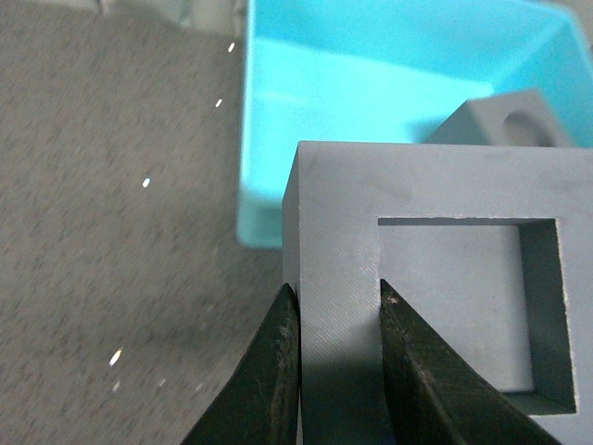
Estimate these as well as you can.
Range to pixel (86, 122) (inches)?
11.7 in

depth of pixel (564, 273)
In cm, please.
9.7 cm

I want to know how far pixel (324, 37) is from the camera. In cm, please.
37.5 cm

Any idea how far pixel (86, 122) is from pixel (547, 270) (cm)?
32.3 cm

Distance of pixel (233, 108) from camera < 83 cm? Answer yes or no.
yes

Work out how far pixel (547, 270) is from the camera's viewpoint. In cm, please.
10.1 cm

